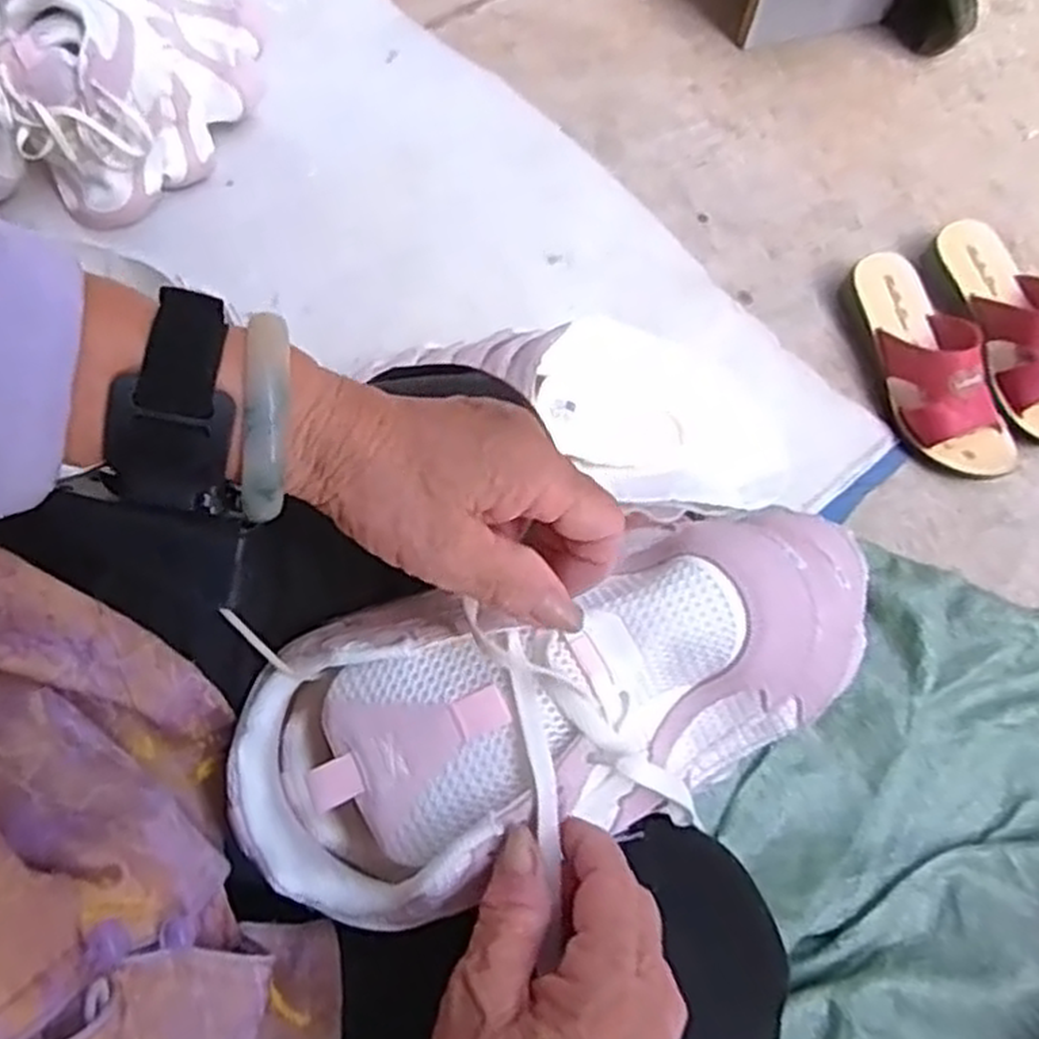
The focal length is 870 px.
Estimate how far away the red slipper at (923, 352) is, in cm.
79.7
